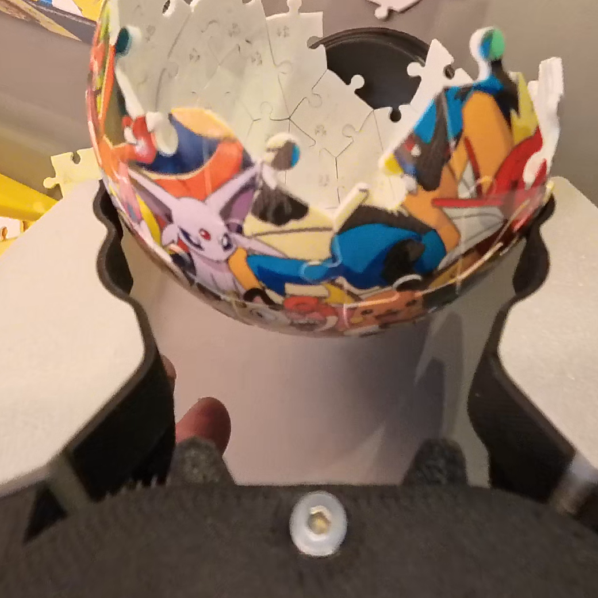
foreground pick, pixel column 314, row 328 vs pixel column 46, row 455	pixel column 46, row 455
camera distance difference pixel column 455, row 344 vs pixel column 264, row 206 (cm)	12.1
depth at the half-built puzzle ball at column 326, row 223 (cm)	7.6
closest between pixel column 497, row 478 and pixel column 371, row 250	pixel column 371, row 250
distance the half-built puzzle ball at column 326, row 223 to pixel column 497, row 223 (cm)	3.4
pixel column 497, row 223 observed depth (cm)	8.4
